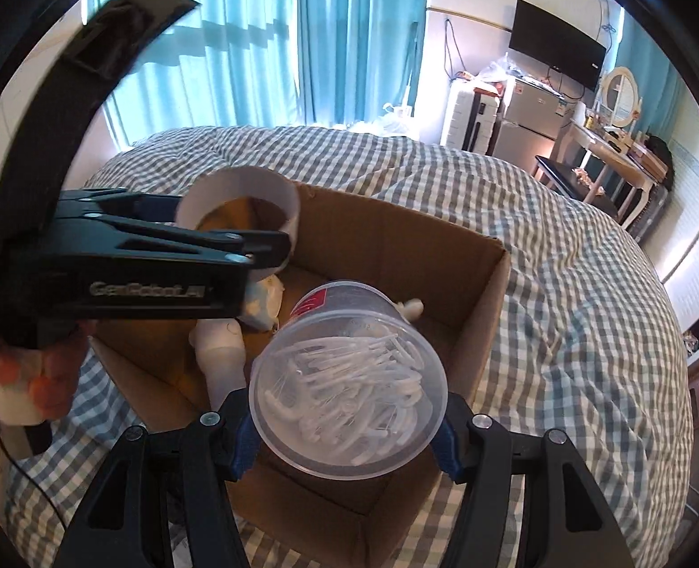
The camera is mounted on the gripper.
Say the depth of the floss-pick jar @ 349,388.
Around 3.1 in
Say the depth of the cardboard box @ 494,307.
Around 5.0 in
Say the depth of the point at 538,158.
Around 43.9 in
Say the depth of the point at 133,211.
Around 4.9 in
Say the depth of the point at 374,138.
Around 17.9 in
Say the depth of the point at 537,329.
Around 8.7 in
